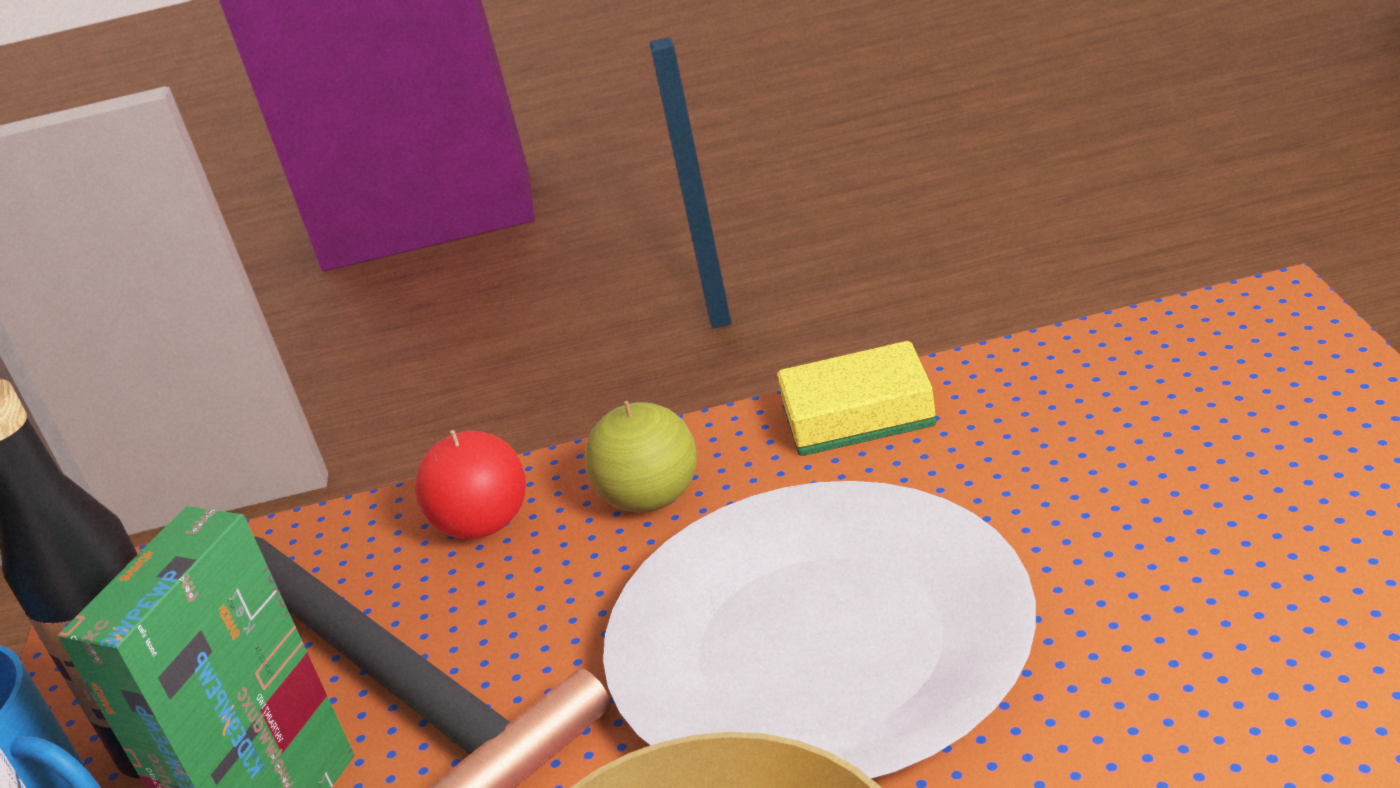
The z-distance from the camera to the sponge seen at x=856, y=398 is 92 centimetres.
At its longest, the sponge seen at x=856, y=398 measures roughly 9 centimetres.
